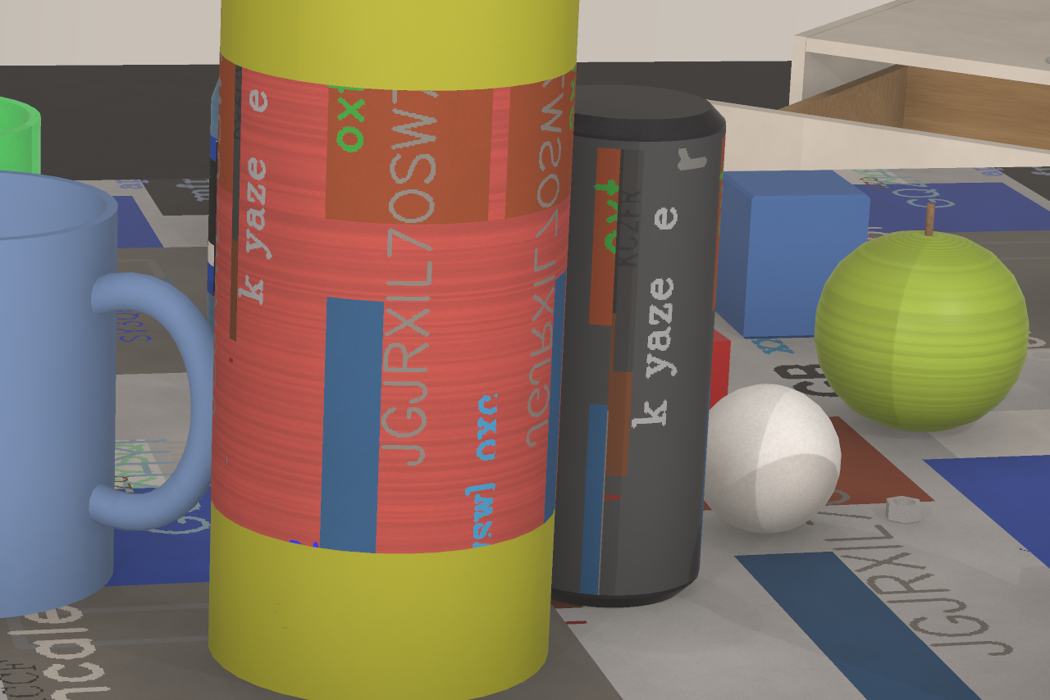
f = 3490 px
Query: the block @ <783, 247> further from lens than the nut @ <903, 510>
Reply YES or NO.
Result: YES
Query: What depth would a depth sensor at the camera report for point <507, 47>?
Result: 32.5 inches
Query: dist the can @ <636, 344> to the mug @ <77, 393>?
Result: 5.8 inches
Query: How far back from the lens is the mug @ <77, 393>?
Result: 35.8 inches
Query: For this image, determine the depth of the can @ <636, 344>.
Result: 36.0 inches
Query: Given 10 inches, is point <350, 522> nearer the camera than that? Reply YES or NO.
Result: NO
